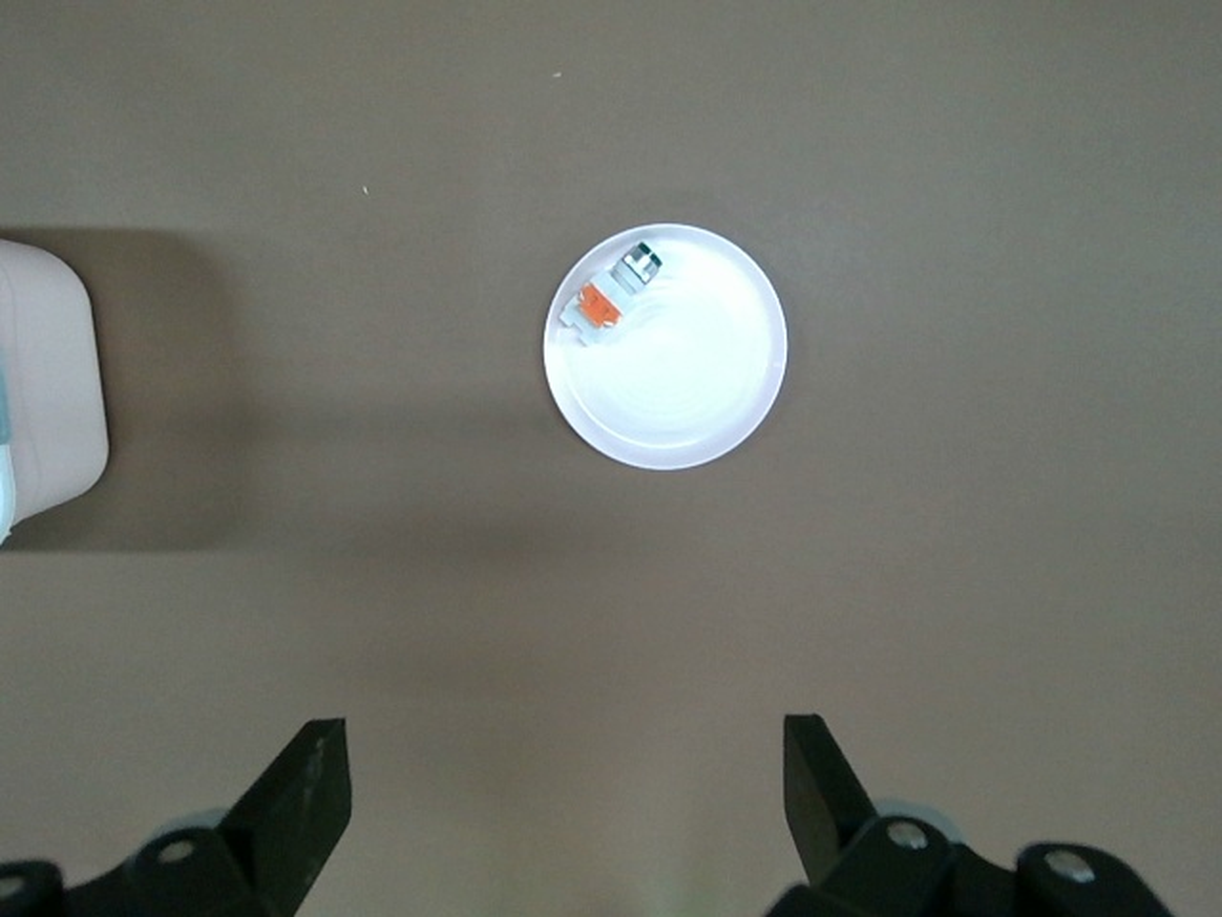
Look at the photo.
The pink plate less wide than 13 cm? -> No.
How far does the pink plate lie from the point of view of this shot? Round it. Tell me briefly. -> 58 cm, roughly.
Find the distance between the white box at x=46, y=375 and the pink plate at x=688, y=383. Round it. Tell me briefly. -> Roughly 46 cm.
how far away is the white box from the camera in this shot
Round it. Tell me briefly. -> Approximately 51 cm.
